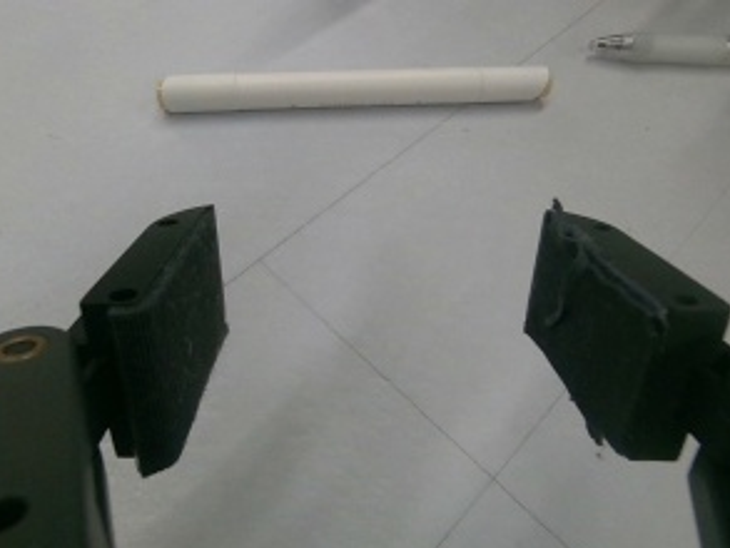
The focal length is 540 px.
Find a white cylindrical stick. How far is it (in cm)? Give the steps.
Pixel: (222, 93)
Endpoints: (160, 93), (549, 84)
Size in the image = √((549 − 160)² + (93 − 84)²) = 389 px
Physical size ≈ 14.2 cm
Distance from the camera = focal length × physical size ÷ size in the image = 540 × 14.2 ÷ 389 = 19.7 cm
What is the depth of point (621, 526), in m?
0.136
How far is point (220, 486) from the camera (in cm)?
13.5
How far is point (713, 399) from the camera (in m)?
0.074
